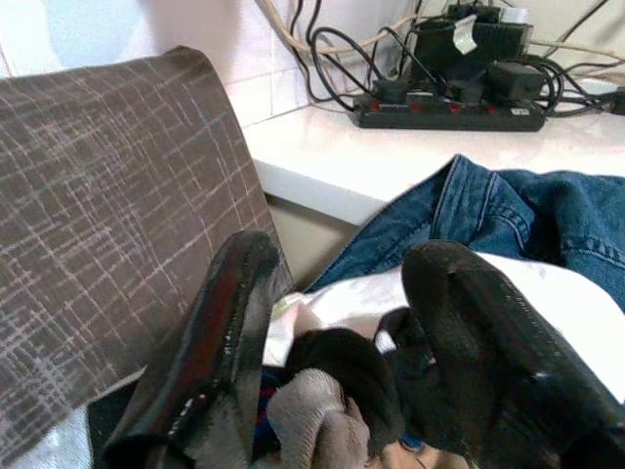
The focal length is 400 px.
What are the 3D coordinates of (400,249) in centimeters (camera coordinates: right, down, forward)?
(7.1, 1.7, 32.2)

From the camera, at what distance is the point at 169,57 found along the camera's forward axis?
332 millimetres

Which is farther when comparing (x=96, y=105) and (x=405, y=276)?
(x=96, y=105)

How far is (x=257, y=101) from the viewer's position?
1.559 feet

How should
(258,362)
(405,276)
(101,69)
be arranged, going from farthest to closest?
(101,69) > (405,276) > (258,362)

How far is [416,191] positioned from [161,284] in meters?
0.213

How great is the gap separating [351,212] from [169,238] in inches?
6.20

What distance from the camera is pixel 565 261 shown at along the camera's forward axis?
0.715 feet

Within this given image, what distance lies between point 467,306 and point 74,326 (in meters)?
0.266

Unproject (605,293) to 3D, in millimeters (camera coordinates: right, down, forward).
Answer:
(148, 33, 198)

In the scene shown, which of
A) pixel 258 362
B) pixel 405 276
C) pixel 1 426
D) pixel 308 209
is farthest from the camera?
pixel 308 209

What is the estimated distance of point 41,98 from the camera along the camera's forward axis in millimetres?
257

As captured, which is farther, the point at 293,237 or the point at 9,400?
the point at 293,237

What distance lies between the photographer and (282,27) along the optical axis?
0.478 metres

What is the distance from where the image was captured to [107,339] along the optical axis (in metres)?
0.272

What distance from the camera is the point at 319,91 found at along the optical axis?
572 millimetres

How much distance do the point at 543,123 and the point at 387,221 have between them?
33.5cm

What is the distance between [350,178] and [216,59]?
17.9 centimetres

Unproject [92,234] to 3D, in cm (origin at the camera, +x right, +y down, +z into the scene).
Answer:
(-14.8, 0.4, 26.4)

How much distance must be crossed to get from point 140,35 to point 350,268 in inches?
10.12

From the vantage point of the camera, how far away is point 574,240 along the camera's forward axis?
221 millimetres

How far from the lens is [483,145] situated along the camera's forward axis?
0.473 meters

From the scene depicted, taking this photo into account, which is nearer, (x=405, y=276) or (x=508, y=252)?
(x=405, y=276)
